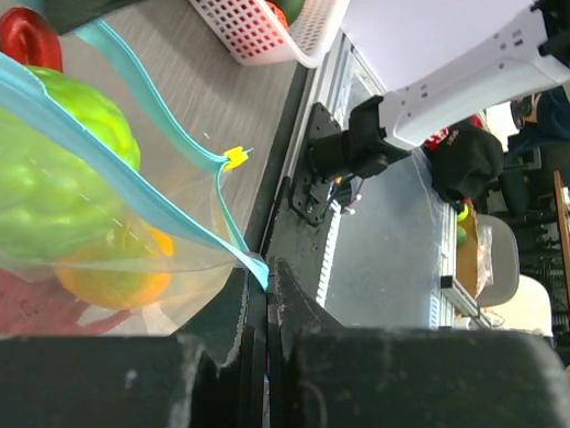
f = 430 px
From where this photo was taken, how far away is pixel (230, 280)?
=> 11.5 cm
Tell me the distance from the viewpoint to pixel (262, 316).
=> 9.1 cm
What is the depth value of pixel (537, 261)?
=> 317.9 cm
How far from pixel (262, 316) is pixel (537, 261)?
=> 361.8 cm
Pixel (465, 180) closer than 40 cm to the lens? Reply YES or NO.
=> NO
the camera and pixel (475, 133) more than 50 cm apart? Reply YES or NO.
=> YES
